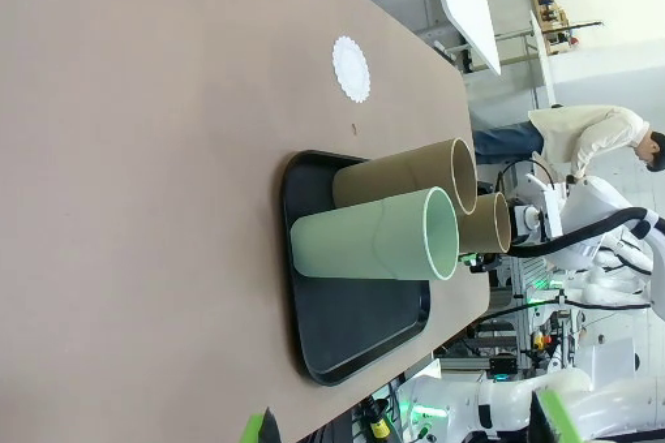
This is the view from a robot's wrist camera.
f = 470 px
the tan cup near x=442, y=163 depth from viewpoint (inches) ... 19.1
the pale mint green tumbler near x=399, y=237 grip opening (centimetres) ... 7.3
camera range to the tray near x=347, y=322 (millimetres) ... 565
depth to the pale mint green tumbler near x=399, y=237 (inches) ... 16.1
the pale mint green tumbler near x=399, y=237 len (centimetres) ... 17.0
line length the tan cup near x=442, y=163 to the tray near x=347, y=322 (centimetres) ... 22.4
